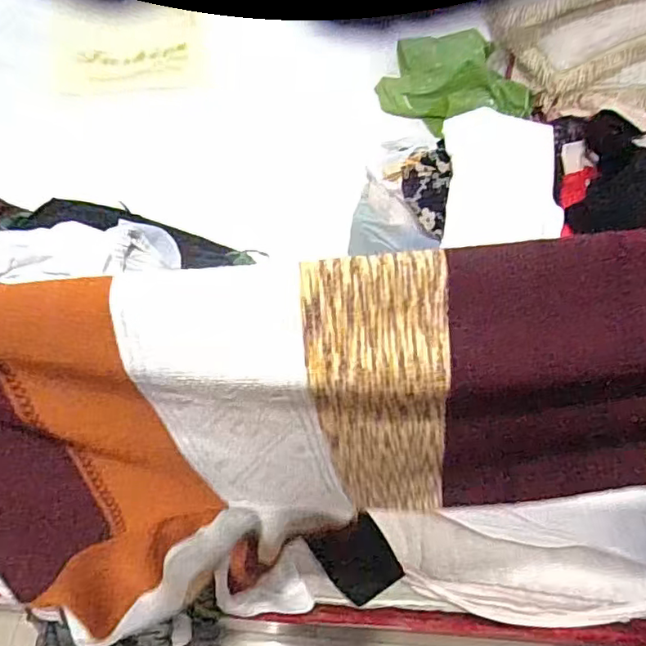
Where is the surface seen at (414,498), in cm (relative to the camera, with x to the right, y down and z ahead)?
(5.4, 10.3, 33.1)

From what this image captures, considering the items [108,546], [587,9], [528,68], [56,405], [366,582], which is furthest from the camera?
[528,68]

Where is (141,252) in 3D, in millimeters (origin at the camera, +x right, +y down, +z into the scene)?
(-294, -114, 912)

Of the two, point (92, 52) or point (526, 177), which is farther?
point (92, 52)

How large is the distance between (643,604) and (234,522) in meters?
0.769

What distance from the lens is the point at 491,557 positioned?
82.7 cm

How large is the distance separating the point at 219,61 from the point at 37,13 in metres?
0.458

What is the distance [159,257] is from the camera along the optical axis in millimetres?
925

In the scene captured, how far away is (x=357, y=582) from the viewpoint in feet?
2.671

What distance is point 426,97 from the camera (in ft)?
4.353

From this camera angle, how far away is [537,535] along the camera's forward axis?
0.828 metres

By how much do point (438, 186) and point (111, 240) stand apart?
0.504 m

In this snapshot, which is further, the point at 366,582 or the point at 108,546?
the point at 366,582

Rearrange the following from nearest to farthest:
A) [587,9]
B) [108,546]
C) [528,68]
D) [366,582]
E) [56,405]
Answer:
1. [56,405]
2. [108,546]
3. [366,582]
4. [587,9]
5. [528,68]

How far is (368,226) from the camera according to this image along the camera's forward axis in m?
0.964

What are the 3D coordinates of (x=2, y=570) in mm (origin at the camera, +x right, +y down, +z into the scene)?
(-160, 123, 282)

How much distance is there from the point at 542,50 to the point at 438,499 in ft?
4.005

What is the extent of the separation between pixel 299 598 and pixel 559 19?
1219 millimetres

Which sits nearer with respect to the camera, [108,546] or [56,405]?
[56,405]

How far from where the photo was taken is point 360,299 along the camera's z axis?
0.717 ft

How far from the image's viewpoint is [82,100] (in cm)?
125.7

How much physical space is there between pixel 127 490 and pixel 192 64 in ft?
4.088

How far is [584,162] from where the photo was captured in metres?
1.124
